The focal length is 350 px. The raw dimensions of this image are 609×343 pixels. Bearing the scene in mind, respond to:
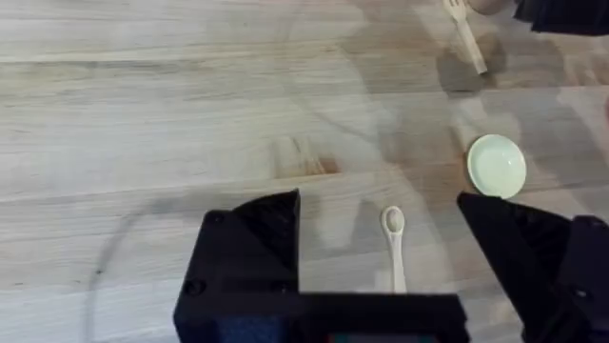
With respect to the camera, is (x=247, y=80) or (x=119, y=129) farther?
(x=247, y=80)

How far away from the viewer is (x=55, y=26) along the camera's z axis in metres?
0.357

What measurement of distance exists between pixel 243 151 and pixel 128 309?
0.621ft

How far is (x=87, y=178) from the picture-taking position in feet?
1.122

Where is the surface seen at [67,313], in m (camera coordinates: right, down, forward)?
(-0.218, 0.129, 0.321)

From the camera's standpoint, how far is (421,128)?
1.381 feet

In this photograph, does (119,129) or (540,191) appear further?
(540,191)

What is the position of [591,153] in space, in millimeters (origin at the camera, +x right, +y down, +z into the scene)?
(389, -28, 465)

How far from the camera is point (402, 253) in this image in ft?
1.293

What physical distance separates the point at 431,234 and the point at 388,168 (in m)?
0.092

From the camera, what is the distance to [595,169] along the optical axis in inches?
18.19

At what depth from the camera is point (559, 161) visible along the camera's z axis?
45.3cm

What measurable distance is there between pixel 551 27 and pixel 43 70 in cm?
46.5

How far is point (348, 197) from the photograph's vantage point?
0.391 metres

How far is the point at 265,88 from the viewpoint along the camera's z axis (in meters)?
0.391

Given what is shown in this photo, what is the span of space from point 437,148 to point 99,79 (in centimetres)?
38.5

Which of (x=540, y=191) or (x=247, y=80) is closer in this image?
(x=247, y=80)

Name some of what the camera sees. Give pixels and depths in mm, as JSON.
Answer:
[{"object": "spoon", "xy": [394, 242], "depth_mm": 391}]
